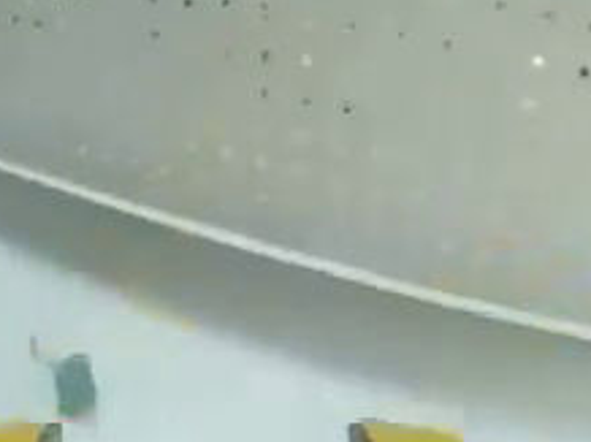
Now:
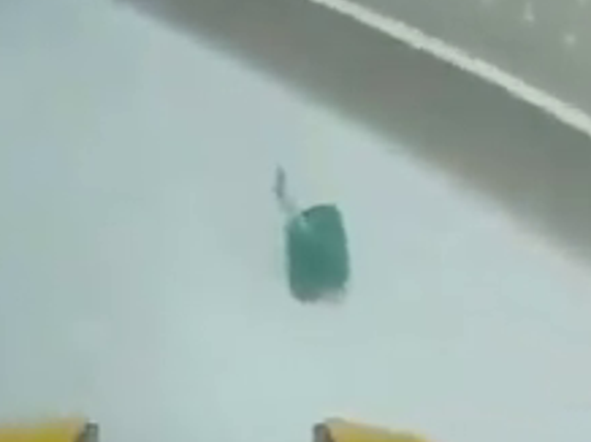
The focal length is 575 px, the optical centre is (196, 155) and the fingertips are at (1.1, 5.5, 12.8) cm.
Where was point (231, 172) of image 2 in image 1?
[10, 340]
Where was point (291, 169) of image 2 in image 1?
[41, 334]
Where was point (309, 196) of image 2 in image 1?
[67, 349]
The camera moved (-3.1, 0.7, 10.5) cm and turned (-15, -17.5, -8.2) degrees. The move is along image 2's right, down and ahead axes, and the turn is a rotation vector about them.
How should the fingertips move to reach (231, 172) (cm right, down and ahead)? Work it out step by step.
Match in image 1: (10, 340)
Lens distortion: too large to triangulate
Estimated depth ≈ 27.2 cm
Right of the camera = (x - centre x) * depth / focal length = (231 - 196) * 27.2 / 575 = 1.7 cm
Down from the camera = (y - centre y) * depth / focal length = (172 - 155) * 27.2 / 575 = 0.8 cm
From the fingertips = (right, down, depth) - fingertips = (1.7, 0.8, 27.2) - (1.1, 5.5, 12.8) = (0.6, -4.7, 14.4) cm
Between the fingers? no
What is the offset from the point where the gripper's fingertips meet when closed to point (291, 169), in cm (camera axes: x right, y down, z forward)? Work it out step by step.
Match in image 1: (41, 334)
Lens distortion: too large to triangulate
Estimated depth ≈ 27.0 cm
Right of the camera = (x - centre x) * depth / focal length = (291 - 196) * 27.0 / 575 = 4.5 cm
Down from the camera = (y - centre y) * depth / focal length = (169 - 155) * 27.0 / 575 = 0.7 cm
From the fingertips = (right, down, depth) - fingertips = (4.5, 0.7, 27.0) - (1.1, 5.5, 12.8) = (3.4, -4.8, 14.2) cm
Between the fingers? no
